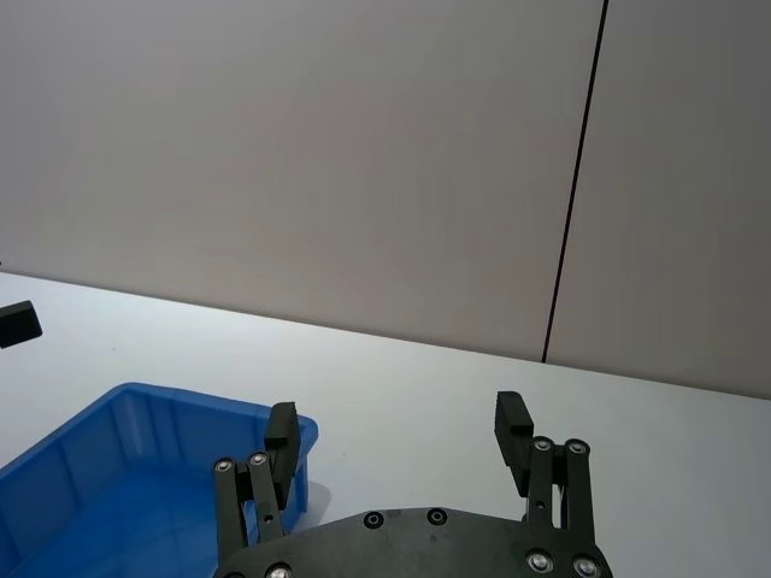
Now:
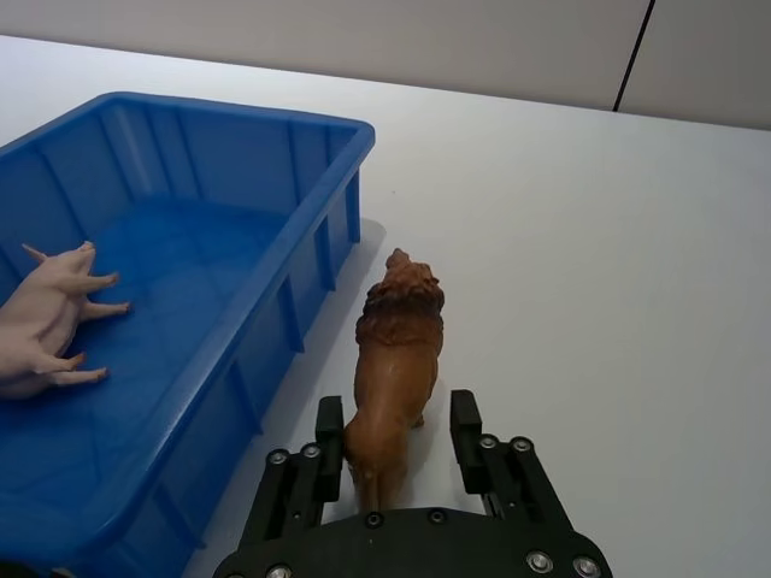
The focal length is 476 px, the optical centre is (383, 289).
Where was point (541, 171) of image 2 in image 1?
[470, 429]
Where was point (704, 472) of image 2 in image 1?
out of view
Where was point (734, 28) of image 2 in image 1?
[618, 308]
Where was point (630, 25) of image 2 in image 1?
[541, 301]
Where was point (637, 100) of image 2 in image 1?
[558, 353]
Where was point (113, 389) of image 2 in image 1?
out of view
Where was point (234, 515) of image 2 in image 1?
out of view
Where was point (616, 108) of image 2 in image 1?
[544, 359]
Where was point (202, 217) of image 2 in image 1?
[181, 481]
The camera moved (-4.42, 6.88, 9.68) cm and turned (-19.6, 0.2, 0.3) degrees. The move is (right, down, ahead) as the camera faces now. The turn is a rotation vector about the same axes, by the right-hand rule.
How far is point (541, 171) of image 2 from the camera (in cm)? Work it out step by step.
In image 1: (470, 429)
Lens distortion: small
With the camera's turn undone = (470, 429) rotated by (19.6, -0.2, -0.3) degrees = (465, 262)
Shift in y = 262 - 171 = 91 px
Pixels from centre = 262 - 289 = -27 px
Depth = (focal length * move down - pixels from centre * move ahead) / shift = (476 * 6.88 - (-27) * 9.68) / 91 = (3274.88 - (-261.36)) / 91 = 3536.24 / 91 = 38.9 cm
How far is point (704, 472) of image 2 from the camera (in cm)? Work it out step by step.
In image 1: out of view, so can't triangulate
Estimated depth ~ 19.7 cm
